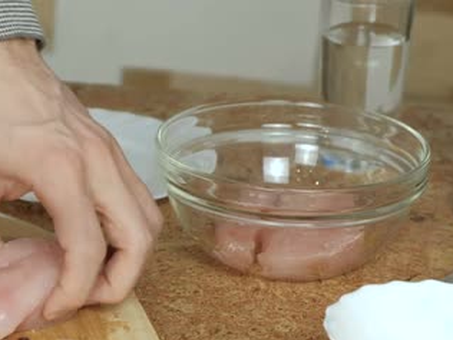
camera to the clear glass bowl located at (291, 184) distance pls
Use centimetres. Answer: Its depth is about 137.6 centimetres.
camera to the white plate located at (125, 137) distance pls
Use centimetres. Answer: Its depth is about 149.1 centimetres.
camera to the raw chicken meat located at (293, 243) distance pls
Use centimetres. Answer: Its depth is about 125.4 centimetres.
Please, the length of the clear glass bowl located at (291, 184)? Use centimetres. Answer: I'd put the clear glass bowl located at (291, 184) at 16.9 centimetres.
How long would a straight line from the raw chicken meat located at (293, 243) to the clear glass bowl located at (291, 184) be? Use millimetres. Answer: Best guess: 130 millimetres.
